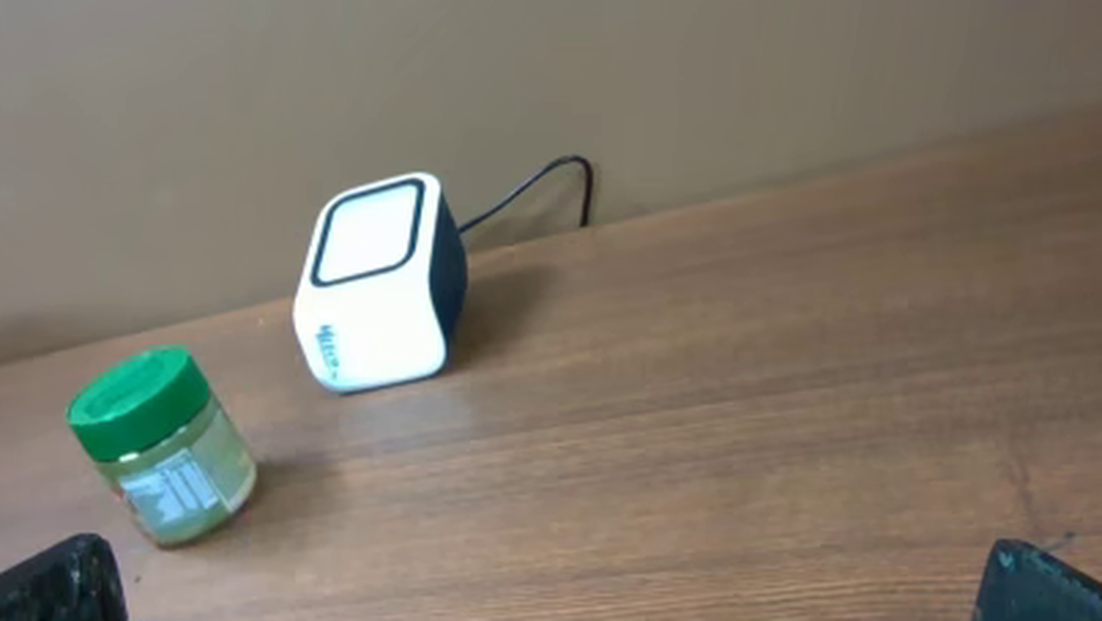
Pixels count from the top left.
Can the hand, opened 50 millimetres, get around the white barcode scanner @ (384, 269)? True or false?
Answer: false
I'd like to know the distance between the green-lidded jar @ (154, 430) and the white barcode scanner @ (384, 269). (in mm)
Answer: 154 millimetres
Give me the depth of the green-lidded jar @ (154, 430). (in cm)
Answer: 42.8 centimetres
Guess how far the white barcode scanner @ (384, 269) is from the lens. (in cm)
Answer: 52.3 centimetres
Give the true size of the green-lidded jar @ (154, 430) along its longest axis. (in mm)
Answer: 98 millimetres
